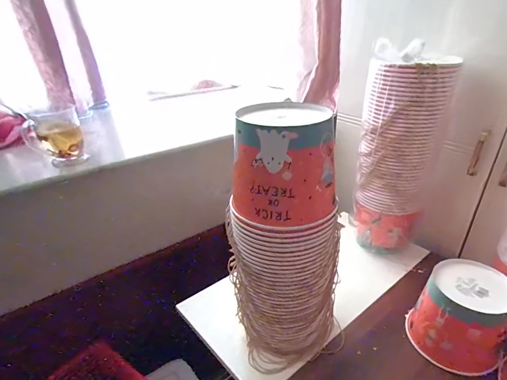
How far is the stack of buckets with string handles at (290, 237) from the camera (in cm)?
50.3
